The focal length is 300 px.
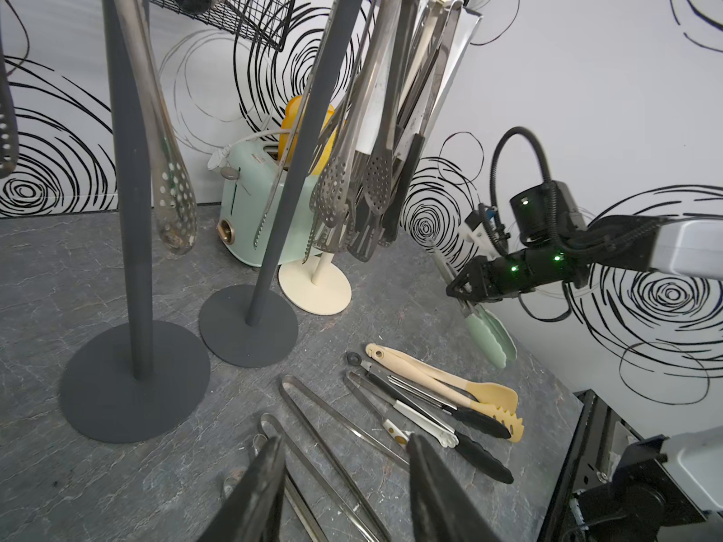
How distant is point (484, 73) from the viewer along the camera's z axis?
70.4cm

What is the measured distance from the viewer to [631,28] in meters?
0.54

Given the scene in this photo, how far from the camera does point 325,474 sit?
13.58 inches

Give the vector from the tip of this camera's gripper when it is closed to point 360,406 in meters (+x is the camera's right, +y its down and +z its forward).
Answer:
(0.003, 0.128, 0.331)

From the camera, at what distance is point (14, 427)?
25.6cm

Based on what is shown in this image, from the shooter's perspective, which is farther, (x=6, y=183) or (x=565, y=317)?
(x=565, y=317)

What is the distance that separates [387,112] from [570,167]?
54.6cm

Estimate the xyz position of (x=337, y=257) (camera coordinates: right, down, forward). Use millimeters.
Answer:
(-53, -26, 638)

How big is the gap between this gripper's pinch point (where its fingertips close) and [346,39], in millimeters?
268

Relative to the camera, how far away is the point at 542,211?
42.8 centimetres

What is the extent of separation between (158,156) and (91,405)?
293 millimetres

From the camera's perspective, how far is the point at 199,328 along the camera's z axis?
39.6 centimetres

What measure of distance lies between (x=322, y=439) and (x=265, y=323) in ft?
0.57

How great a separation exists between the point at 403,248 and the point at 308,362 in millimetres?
430

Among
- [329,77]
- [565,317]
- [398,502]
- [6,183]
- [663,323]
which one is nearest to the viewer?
[329,77]

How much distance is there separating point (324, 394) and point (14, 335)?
1.155 feet

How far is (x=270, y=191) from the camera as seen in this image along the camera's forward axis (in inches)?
16.55

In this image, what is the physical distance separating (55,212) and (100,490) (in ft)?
1.35

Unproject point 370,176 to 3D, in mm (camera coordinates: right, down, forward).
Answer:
(8, -88, 306)

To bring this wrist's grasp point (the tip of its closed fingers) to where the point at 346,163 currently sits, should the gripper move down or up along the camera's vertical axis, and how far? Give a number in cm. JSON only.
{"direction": "up", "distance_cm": 13.1}

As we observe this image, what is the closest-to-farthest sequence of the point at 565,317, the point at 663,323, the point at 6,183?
the point at 6,183, the point at 663,323, the point at 565,317

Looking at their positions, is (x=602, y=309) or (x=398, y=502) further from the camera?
(x=602, y=309)

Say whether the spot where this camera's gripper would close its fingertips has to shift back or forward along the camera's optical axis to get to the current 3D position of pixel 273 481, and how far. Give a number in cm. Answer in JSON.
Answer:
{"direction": "back", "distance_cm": 1.9}

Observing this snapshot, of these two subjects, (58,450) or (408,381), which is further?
(408,381)

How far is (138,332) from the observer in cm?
27.7

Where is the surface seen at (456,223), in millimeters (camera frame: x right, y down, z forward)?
(249, -116, 819)

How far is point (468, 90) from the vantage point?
73.4 centimetres
